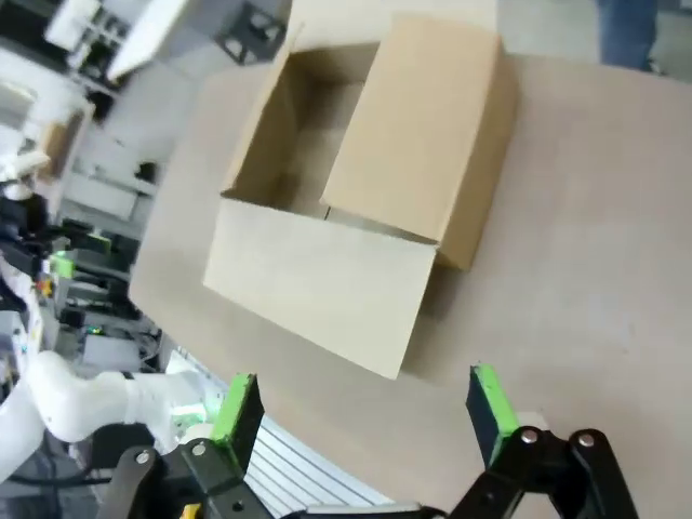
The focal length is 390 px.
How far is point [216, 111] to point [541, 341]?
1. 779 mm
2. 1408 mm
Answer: 1
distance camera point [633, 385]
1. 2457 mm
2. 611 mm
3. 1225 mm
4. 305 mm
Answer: 4
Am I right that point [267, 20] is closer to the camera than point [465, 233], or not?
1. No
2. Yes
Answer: 1
